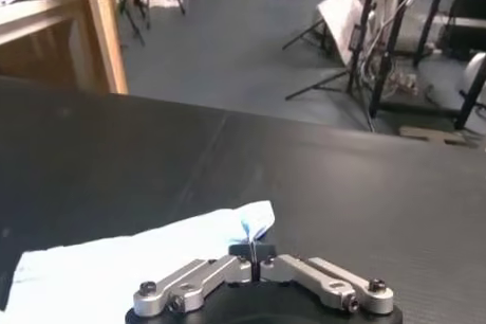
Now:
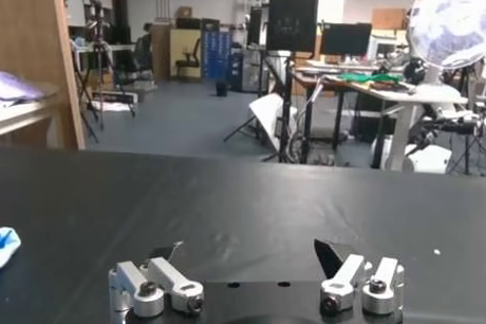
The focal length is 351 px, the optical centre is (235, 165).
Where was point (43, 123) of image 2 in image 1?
[63, 27]
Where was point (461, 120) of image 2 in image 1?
out of view
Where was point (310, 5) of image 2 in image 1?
out of view
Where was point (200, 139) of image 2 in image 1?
[256, 45]
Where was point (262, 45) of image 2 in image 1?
out of view
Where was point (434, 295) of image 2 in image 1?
out of view
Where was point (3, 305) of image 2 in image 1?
out of view
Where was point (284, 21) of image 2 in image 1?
out of view
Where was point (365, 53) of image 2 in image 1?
out of view
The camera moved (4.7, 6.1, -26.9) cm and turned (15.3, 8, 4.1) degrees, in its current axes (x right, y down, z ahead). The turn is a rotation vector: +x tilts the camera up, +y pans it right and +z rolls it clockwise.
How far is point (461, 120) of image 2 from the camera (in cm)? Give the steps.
In image 1: out of view, so can't triangulate
Depth ≈ 135.4 cm
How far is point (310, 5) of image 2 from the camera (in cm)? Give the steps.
In image 1: out of view, so can't triangulate
Depth ≈ 196.9 cm
